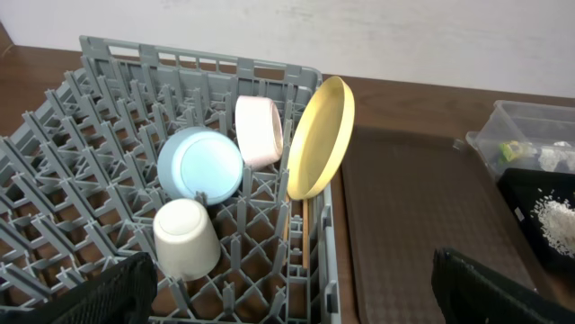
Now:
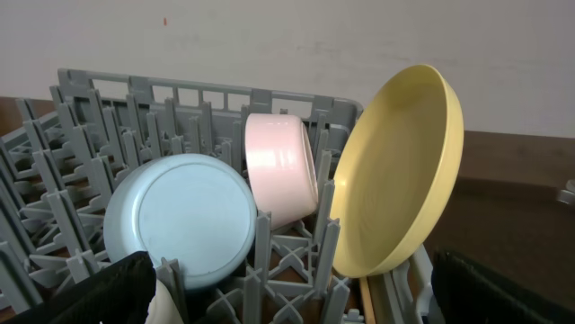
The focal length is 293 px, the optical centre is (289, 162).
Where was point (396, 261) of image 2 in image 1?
[315, 192]
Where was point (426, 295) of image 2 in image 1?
[325, 209]
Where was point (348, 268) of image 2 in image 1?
[295, 194]
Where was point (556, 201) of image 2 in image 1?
[452, 147]
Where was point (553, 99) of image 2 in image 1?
[487, 59]
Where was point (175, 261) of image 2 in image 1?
[203, 193]
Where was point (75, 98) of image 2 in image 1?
[95, 59]
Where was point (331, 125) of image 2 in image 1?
[299, 87]
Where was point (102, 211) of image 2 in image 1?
[142, 155]
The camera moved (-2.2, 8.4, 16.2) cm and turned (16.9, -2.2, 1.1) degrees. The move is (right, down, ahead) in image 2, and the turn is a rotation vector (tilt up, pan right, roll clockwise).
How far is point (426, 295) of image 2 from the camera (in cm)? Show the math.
Match in image 1: (325, 209)
Lens distortion: small
Corrected for the turn = (325, 209) rotated by (-16.9, 2.2, -1.1) degrees = (343, 305)
Parallax in x = 343 − 426 = -83 px
Pixels from centre = 343 − 289 = 54 px
Depth = (focal length × move right − pixels from centre × move ahead) ÷ parallax = (293 × (-2.2) − 54 × 16.2) ÷ (-83) = (-644.6 − 874.8) ÷ (-83) = -1519.4 ÷ (-83) = 18.3 cm
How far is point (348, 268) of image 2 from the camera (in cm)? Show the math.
Match in image 1: (295, 194)
Lens distortion: small
Corrected for the turn = (295, 194) rotated by (-16.9, 2.2, -1.1) degrees = (309, 287)
Parallax in x = 309 − 348 = -39 px
Pixels from centre = 309 − 289 = 20 px
Depth = (focal length × move right − pixels from centre × move ahead) ÷ parallax = (293 × (-2.2) − 20 × 16.2) ÷ (-39) = (-644.6 − 324) ÷ (-39) = -968.6 ÷ (-39) = 24.8 cm
